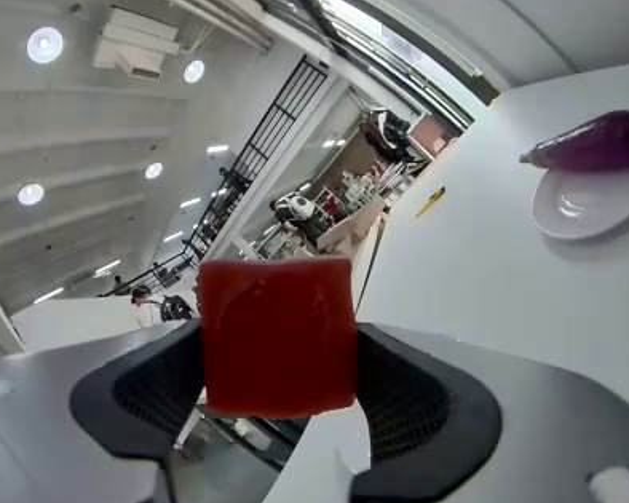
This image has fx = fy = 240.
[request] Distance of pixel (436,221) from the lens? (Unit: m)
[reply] 0.513 m.
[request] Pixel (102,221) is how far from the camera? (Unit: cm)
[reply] 492.8 cm.
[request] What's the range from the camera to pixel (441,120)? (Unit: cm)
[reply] 290.8 cm.
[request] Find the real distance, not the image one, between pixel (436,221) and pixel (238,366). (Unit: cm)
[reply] 53.5 cm.
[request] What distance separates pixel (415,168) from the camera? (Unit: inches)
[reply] 149.2 in.
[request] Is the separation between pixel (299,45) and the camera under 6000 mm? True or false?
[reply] True.
